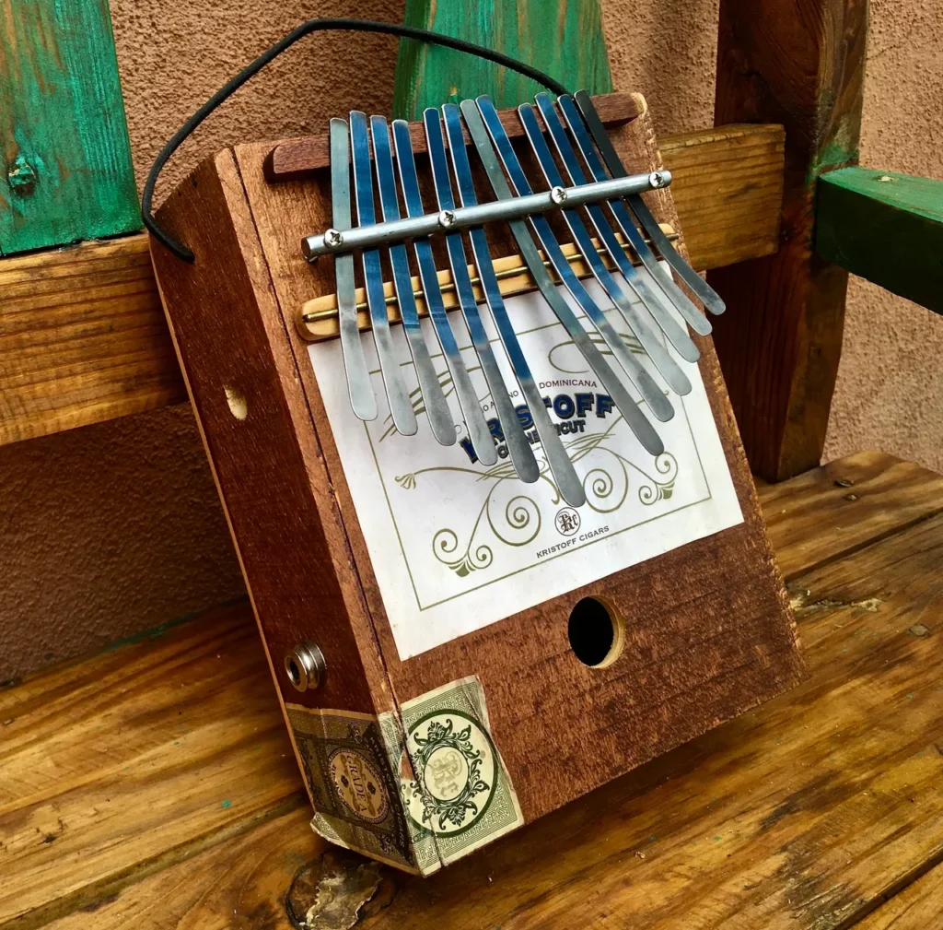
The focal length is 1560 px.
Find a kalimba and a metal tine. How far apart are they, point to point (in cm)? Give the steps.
Kalimba: at (475, 461), depth ~ 51.7 cm
Metal tine: at (505, 322), depth ~ 51.1 cm
Difference across the image ~ 4.6 cm
Depth difference = 51.7 - 51.1 = 0.6 cm
Straight-line distance = sqrt(difference across the image**2 + depth difference**2) = sqrt(4.6**2 + 0.6**2) = 4.6 cm
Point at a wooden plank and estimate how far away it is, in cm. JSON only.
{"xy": [726, 191], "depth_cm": 69.9}
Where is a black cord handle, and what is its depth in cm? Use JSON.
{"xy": [276, 52], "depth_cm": 54.5}
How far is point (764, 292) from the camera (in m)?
0.760
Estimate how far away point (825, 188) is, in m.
0.715
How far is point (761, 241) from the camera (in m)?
0.725
